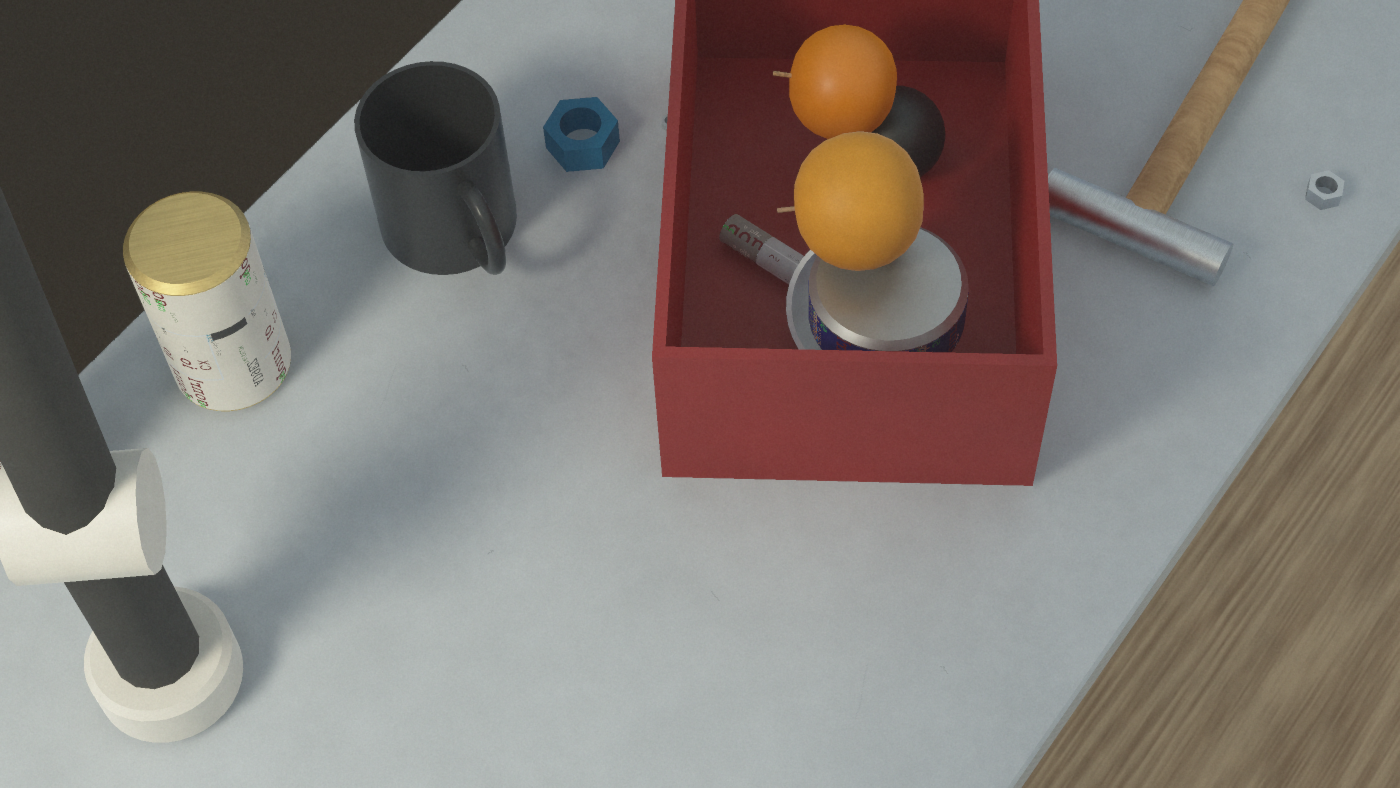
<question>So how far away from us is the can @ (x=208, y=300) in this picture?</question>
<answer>Approximately 3.7 feet.</answer>
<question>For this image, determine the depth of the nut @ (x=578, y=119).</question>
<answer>4.3 feet, roughly.</answer>
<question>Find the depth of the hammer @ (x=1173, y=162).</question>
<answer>Maybe 4.2 feet.</answer>
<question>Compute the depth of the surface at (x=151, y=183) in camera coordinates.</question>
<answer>About 5.7 feet from the camera.</answer>
